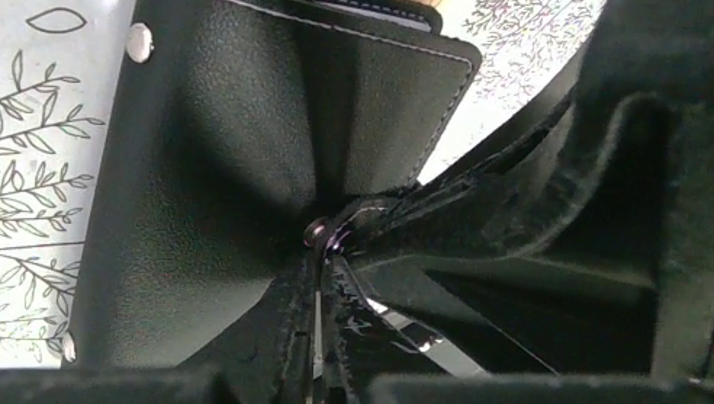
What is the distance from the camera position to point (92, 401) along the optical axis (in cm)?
3.3

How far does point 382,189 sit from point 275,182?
0.031 meters

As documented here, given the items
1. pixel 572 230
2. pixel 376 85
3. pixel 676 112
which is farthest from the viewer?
pixel 376 85

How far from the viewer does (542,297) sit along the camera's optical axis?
11.1 cm

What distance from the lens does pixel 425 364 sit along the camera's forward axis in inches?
3.29

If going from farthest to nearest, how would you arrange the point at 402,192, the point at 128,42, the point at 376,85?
the point at 402,192
the point at 376,85
the point at 128,42

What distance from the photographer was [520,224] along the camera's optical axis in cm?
7.8

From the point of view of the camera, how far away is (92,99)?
11.6 cm

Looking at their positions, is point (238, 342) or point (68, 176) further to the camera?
point (68, 176)

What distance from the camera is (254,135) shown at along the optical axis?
0.121 meters

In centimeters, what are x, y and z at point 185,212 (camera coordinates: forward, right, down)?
(12.3, -3.4, 0.2)

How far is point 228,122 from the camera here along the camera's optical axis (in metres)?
0.116

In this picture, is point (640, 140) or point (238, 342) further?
point (238, 342)

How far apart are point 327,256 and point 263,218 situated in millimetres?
17

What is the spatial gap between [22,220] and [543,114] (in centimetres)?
10.1

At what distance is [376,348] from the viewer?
0.290 ft

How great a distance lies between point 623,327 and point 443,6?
0.280ft

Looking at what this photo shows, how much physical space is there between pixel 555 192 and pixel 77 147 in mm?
94

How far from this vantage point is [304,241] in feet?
0.476

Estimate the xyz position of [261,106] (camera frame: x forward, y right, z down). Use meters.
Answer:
(0.117, -0.018, -0.018)

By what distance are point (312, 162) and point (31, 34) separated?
5.8 centimetres

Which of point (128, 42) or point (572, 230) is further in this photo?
point (128, 42)

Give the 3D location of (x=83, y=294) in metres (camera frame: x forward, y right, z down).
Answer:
(0.133, -0.060, 0.020)
